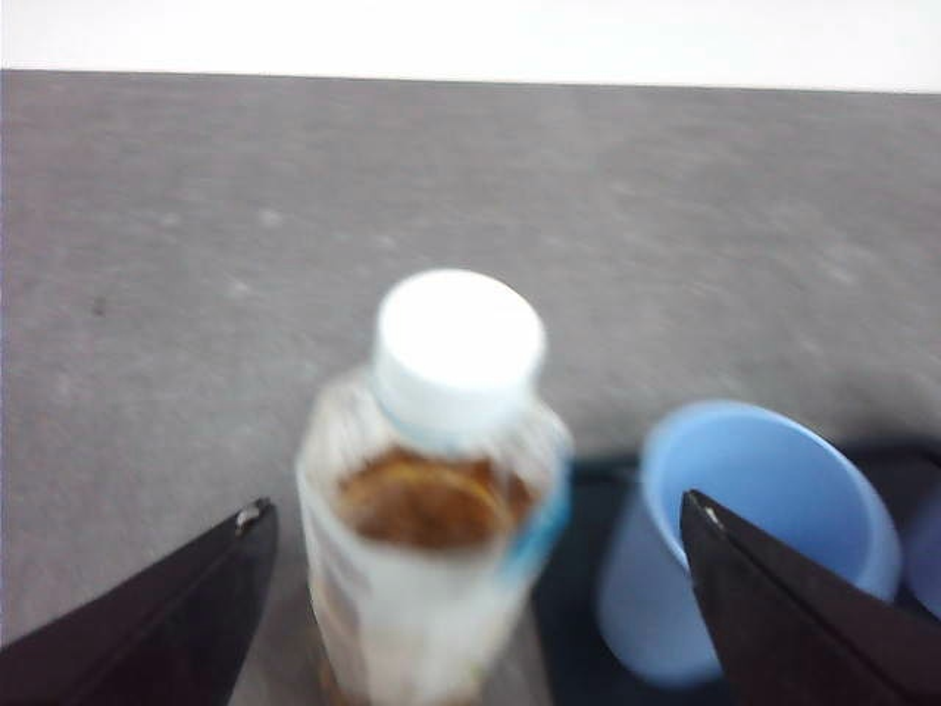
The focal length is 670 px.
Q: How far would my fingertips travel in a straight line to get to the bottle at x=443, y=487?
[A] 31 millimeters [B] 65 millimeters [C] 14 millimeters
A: [C]
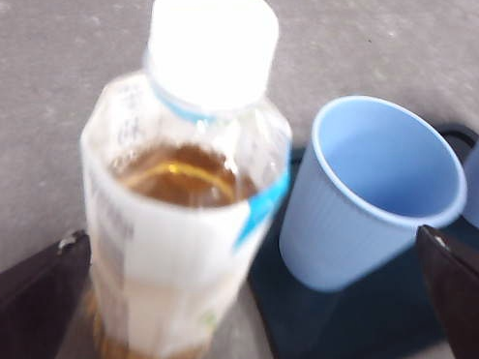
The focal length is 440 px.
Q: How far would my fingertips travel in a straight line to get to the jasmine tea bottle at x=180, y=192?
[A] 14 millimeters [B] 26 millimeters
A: [B]
